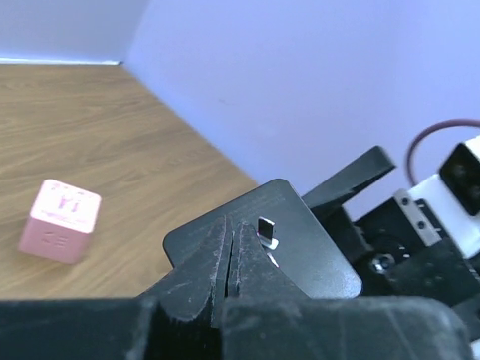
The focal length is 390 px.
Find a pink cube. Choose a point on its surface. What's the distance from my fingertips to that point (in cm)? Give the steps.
Where the fingertips would meet: pixel (235, 228), depth ≈ 14.9 cm
Pink cube: pixel (63, 215), depth ≈ 39.7 cm
Forward = object depth - fingertip depth = 39.7 - 14.9 = 24.8 cm
Right of the fingertips ≈ -18.6 cm
Down from the fingertips ≈ 1.4 cm
Distance = sqrt(forward^2 + right^2 + down^2) = sqrt(24.8^2 + (-18.6)^2 + 1.4^2) = 31.0 cm
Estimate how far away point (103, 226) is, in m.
0.494
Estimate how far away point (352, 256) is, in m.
0.287
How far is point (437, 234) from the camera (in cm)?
27.1
